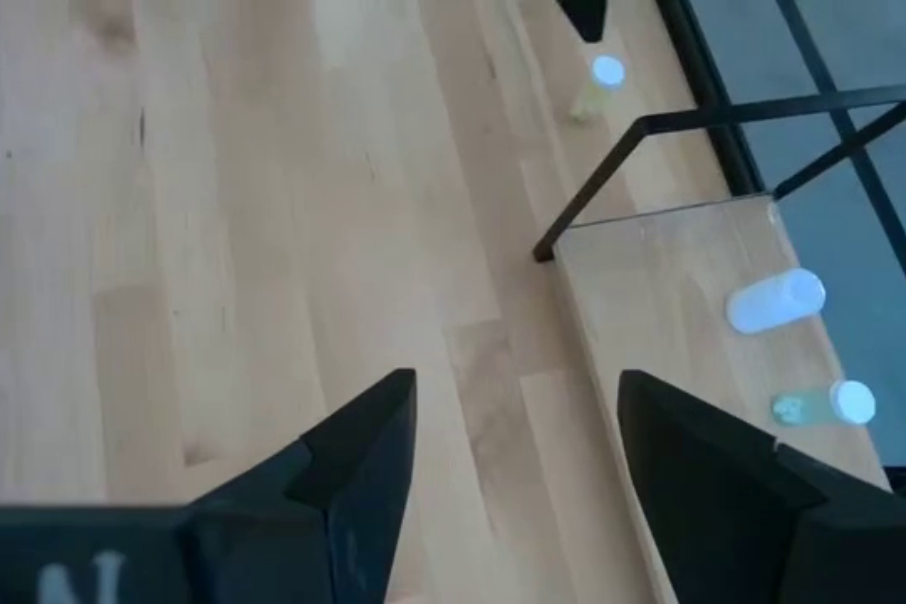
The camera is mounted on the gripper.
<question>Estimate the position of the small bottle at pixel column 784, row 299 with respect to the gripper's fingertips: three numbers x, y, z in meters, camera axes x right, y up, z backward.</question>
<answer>(0.202, 0.020, -0.250)</answer>
